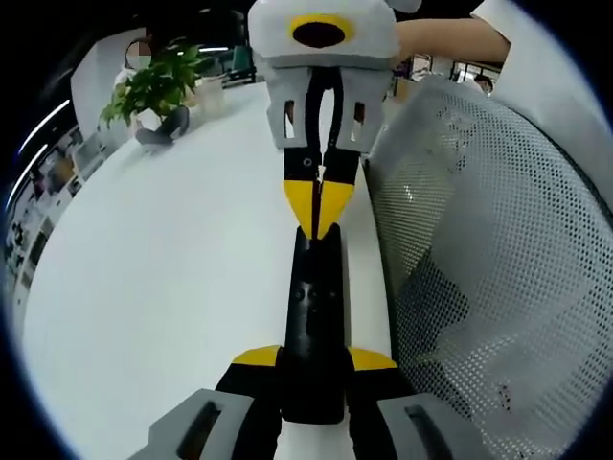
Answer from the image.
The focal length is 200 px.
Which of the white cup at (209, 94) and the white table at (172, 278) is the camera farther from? The white cup is more distant.
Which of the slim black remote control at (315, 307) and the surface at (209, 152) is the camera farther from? The surface at (209, 152) is more distant.
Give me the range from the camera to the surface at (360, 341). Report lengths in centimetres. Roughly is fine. I'd estimate 13 cm.
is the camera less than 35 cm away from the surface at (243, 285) Yep.
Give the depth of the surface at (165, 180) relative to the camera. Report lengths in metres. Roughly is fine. Somewhere near 0.27 m.
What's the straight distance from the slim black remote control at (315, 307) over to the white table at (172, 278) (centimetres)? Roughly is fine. The distance is about 15 cm.
